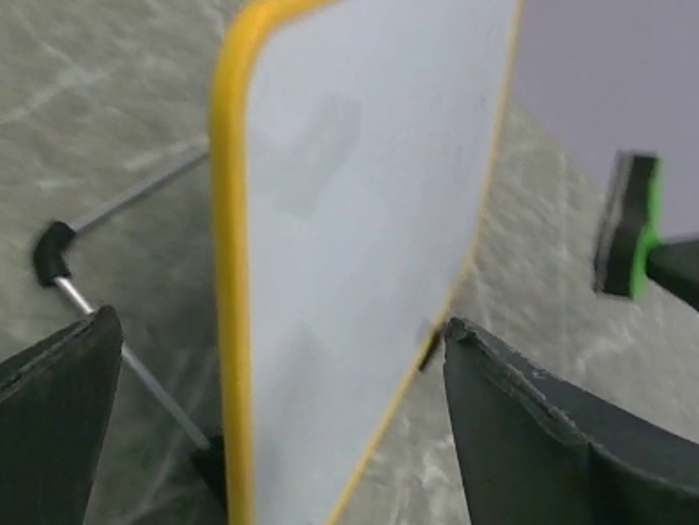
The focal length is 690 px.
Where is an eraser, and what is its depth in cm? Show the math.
Pixel: (631, 227)
Edge pixels: (600, 218), (656, 229)
Apparent size = sqrt((656 - 600)**2 + (229 - 218)**2) = 57 px
Actual size ~ 2.5 cm
Depth = focal length * actual size / apparent size = 690 * 2.5 / 57 = 30.3 cm
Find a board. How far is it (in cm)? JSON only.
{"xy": [362, 211], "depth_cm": 21.2}
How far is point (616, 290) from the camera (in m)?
0.31
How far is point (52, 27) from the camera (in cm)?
30.5
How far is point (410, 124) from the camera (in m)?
0.24
